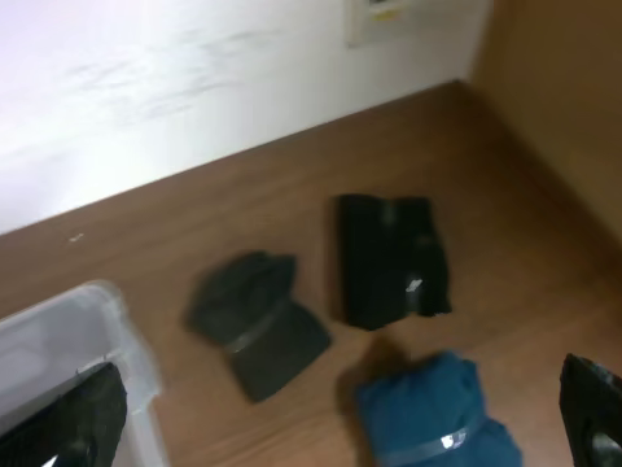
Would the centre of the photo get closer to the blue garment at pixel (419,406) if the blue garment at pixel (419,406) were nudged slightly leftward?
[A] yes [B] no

A

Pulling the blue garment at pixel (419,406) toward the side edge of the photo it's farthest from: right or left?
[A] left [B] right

A

